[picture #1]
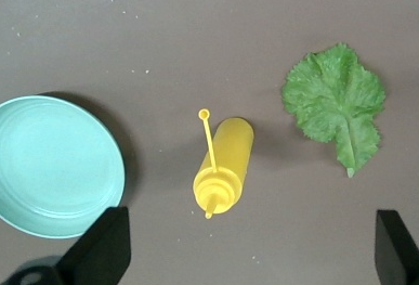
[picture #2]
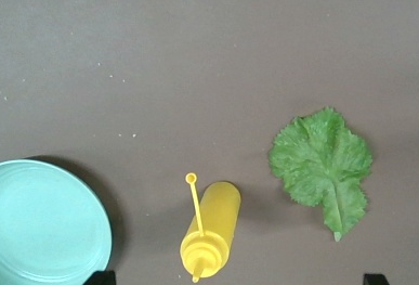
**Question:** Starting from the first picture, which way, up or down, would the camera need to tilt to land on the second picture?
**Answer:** up

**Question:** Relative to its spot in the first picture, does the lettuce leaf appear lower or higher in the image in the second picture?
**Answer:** lower

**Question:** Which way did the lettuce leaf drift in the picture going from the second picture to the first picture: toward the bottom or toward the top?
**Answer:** toward the top

